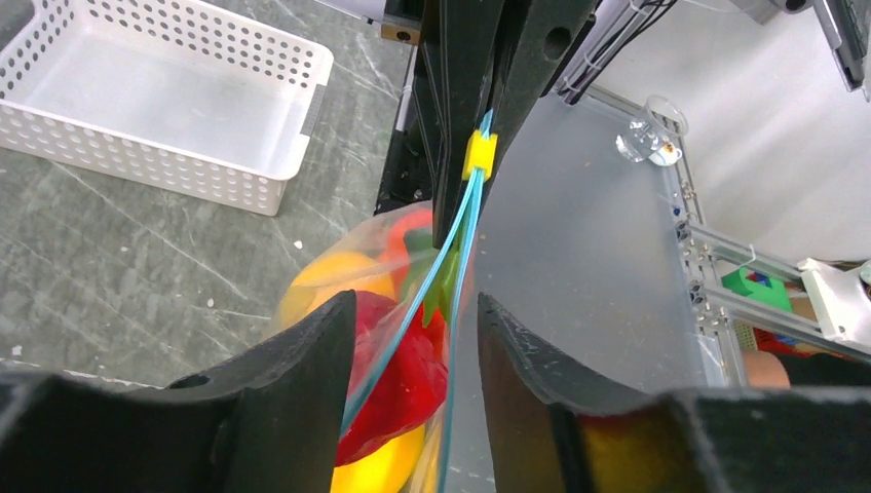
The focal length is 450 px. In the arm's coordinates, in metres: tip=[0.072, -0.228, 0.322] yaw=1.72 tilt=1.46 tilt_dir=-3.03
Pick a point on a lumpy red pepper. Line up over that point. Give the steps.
Lumpy red pepper: at (409, 390)
Going straight down, the gripper lands at: (389, 334)
Gap right in the image: about 0.011 m
Gap up in the image: about -0.019 m
Image right, in the arm's axes = (cos(yaw), sin(yaw)) = (cos(1.72), sin(1.72)) = (-0.149, 0.989)
Image up, in the arm's axes = (-sin(yaw), cos(yaw)) = (-0.989, -0.149)
Move = gap right * image right + gap up * image up = 0.011 * (-0.149, 0.989) + (-0.019) * (-0.989, -0.149) = (0.017, 0.014) m
Target = tip + move = (0.072, -0.228) + (0.017, 0.014) = (0.089, -0.214) m
Distance to move = sqrt(0.017^2 + 0.014^2) = 0.022 m
Lined up before moving (within 0.02 m)? 0.022 >= 0.02, so no
